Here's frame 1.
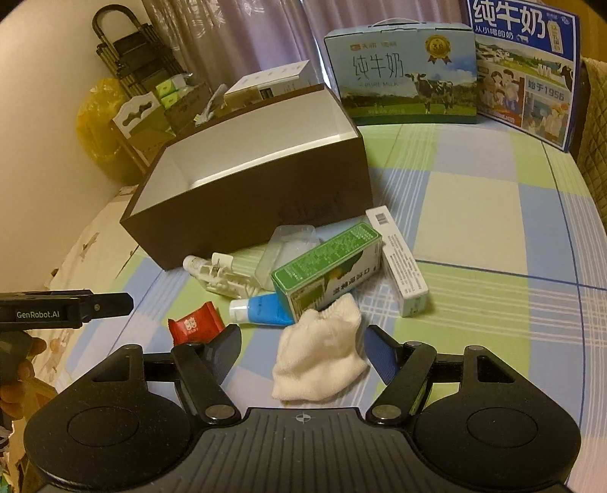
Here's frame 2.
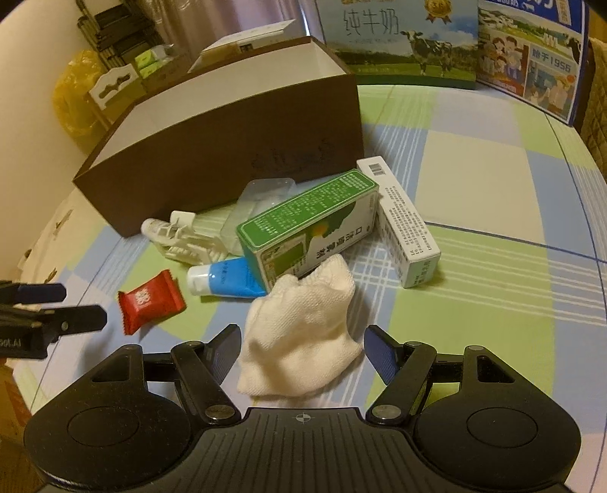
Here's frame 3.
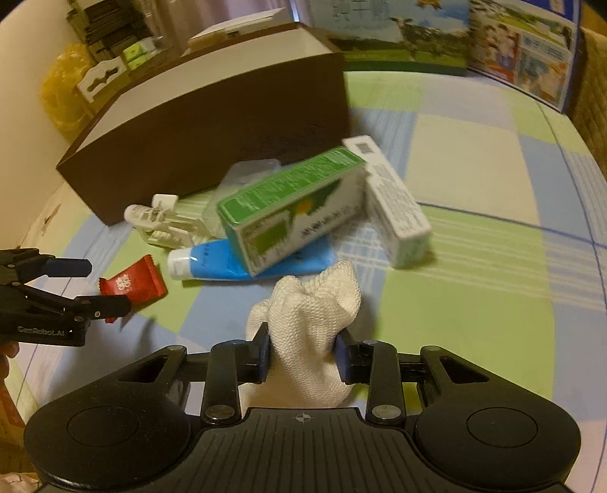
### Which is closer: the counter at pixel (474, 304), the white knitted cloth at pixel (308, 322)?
the white knitted cloth

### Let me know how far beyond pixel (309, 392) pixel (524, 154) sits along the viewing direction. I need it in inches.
5.0 inches

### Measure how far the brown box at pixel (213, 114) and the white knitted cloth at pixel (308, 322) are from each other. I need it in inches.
8.8 inches

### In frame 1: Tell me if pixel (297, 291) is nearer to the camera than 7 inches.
no

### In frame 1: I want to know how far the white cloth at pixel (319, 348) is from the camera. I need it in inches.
9.0 inches

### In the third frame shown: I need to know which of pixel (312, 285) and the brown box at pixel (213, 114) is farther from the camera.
the brown box at pixel (213, 114)

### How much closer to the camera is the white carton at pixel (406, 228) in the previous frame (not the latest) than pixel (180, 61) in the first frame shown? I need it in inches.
50.1 inches

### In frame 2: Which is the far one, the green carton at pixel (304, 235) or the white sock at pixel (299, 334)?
the green carton

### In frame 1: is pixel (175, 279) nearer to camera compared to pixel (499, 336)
no

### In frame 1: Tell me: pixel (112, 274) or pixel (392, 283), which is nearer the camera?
pixel (392, 283)

